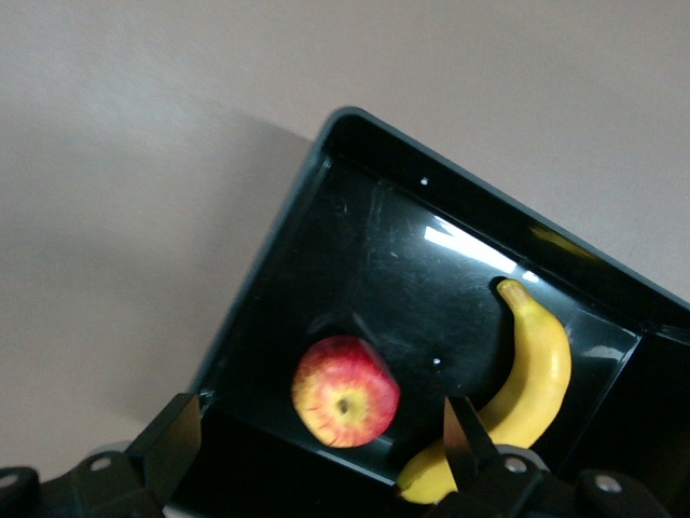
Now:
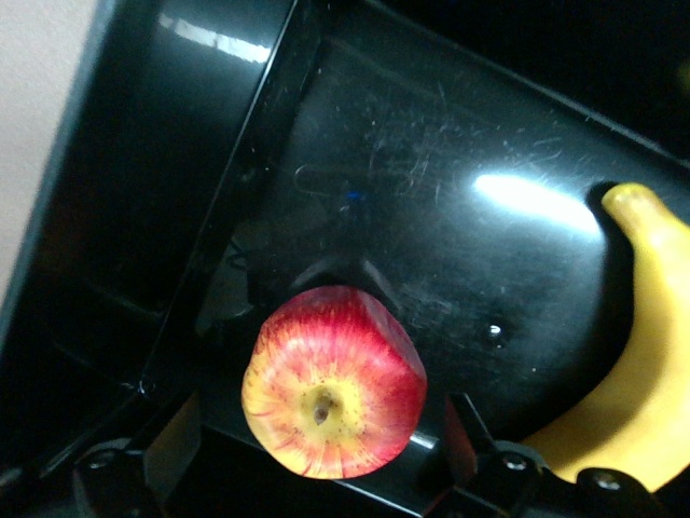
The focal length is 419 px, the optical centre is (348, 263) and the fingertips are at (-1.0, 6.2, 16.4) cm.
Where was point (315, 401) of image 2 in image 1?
[341, 402]
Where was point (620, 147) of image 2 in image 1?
[507, 257]
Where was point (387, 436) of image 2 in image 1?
[378, 421]
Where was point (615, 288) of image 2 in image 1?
[504, 338]
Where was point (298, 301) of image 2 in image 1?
[326, 345]
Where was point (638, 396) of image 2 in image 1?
[514, 400]
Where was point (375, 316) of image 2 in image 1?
[372, 354]
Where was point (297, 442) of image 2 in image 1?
[330, 425]
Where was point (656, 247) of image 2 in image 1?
[523, 316]
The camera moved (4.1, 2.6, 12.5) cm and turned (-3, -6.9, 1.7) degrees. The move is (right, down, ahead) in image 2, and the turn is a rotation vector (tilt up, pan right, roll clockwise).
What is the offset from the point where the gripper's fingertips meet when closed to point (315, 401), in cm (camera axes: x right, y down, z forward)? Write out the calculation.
Match in image 1: (341, 402)
Lens distortion: small
With the camera's turn undone = (341, 402) rotated by (3, 6.9, -1.7) degrees = (395, 378)
Shift in x = 395 − 315 = 80 px
Pixels from centre = 395 − 348 = 47 px
Depth = (focal length × move right − pixels from centre × move ahead) ÷ shift = (419 × 4.1 − 47 × 12.5) ÷ 80 = (1717.9 − 587.5) ÷ 80 = 1130.4 ÷ 80 = 14.1 cm
Right of the camera = (x − centre x) × depth ÷ focal length = (315 − 348) × 14.1 ÷ 419 = -1.1 cm
Down from the camera = (y − centre y) × depth ÷ focal length = (401 − 263) × 14.1 ÷ 419 = 4.6 cm
From the fingertips = (right, down, depth) − fingertips = (-1.1, 4.6, 14.1) − (-1.0, 6.2, 16.4) = (-0.1, -1.6, -2.3) cm
If I closed now, would that point be between the fingertips? maybe
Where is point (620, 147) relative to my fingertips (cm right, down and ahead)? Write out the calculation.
Match in image 1: (507, 257)
Lens distortion: small
With the camera's turn undone = (507, 257) rotated by (3, 6.9, -1.7) degrees = (568, 228)
Shift in y = 228 − 147 = 81 px
Pixels from centre = 228 − 263 = -35 px
Depth = (focal length × move down − pixels from centre × move ahead) ÷ shift = (419 × 2.6 − (-35) × 12.5) ÷ 81 = (1089.4 − (-437.5)) ÷ 81 = 1526.9 ÷ 81 = 18.9 cm
Right of the camera = (x − centre x) × depth ÷ focal length = (620 − 348) × 18.9 ÷ 419 = 12.3 cm
Down from the camera = (y − centre y) × depth ÷ focal length = (147 − 263) × 18.9 ÷ 419 = -5.2 cm
From the fingertips = (right, down, depth) − fingertips = (12.3, -5.2, 18.9) − (-1.0, 6.2, 16.4) = (13.3, -11.4, 2.5) cm
If I closed now, would that point be between the fingertips? no
